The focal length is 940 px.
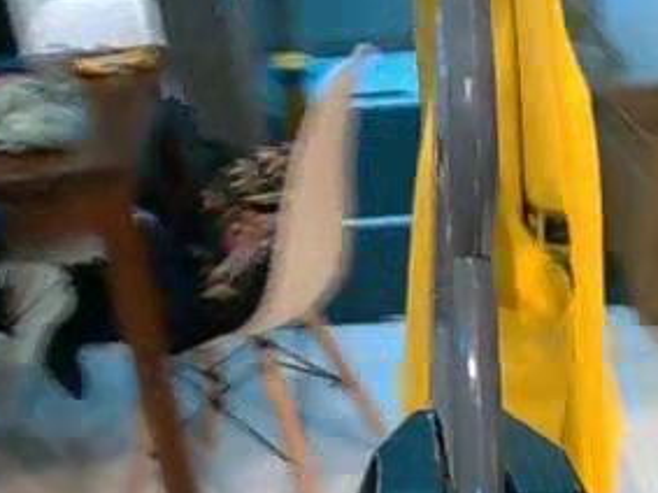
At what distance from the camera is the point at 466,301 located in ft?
0.314

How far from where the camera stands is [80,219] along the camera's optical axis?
3.178 ft

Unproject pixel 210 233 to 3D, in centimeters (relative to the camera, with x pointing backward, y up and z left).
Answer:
(-113.6, 1.3, 14.1)

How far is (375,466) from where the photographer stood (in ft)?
0.292

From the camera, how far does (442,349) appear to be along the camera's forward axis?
95 mm

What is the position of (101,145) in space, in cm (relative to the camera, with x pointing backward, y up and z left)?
(-101.6, 10.4, 24.0)

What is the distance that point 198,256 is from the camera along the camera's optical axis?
1123mm

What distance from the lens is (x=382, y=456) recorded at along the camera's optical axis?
3.48 inches

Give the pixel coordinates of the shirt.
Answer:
(531, 163)

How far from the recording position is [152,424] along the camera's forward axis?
3.479 ft

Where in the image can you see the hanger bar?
(466,119)

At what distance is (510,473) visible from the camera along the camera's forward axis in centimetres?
8.3
